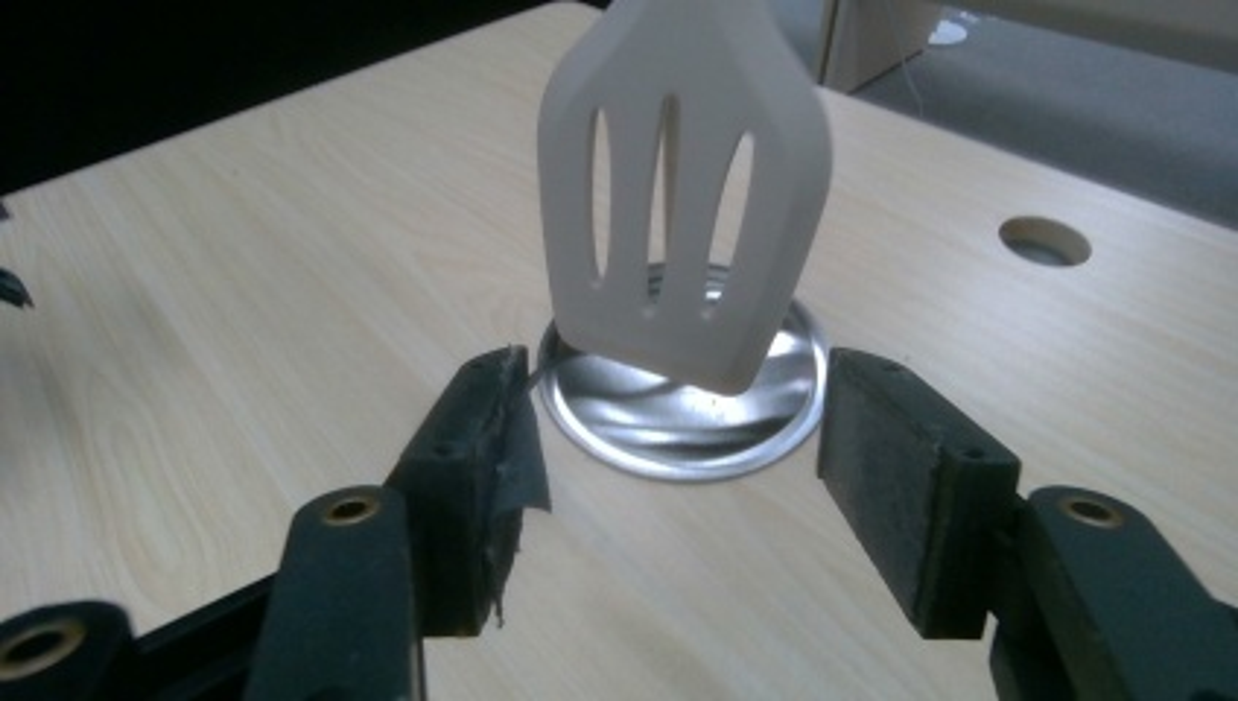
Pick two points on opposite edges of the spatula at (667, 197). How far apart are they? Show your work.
True size ~ 6.9 cm
Edge pixels: (541, 197), (824, 197)
Size in pixels = 824 - 541 = 283 px
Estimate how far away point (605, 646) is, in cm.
23.0
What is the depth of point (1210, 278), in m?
0.347
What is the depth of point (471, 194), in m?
0.423
